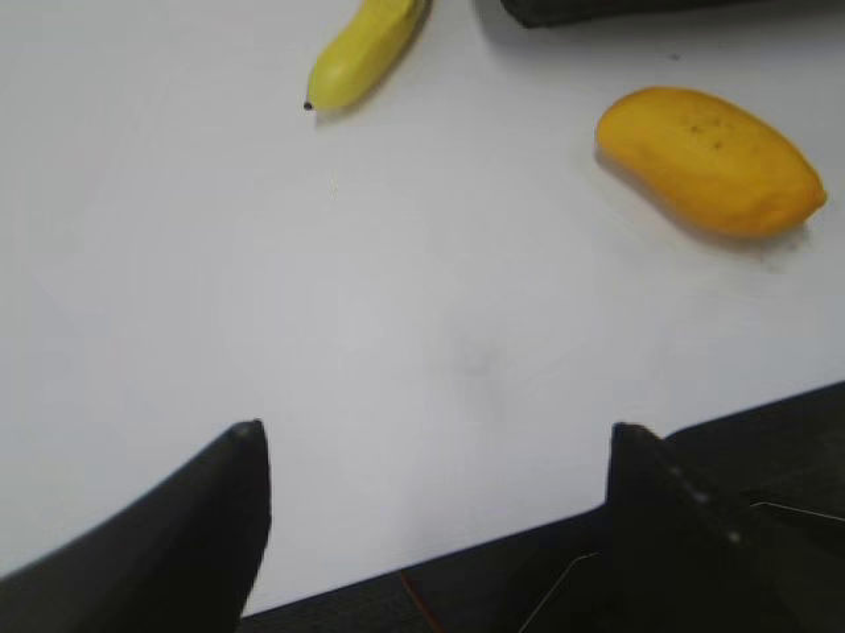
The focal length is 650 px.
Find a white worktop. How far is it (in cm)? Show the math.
Location: (396, 331)
Endpoints: (422, 33), (422, 558)
Span in the image = 558 − 33 = 525 px
True span ≈ 35.8 cm
Depth = focal length × true span ÷ span in the image = 650 × 35.8 ÷ 525 = 44.3 cm
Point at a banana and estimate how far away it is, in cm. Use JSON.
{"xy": [362, 54], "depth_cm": 43.0}
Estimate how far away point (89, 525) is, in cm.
36.8
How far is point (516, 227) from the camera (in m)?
0.426
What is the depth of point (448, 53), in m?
0.472
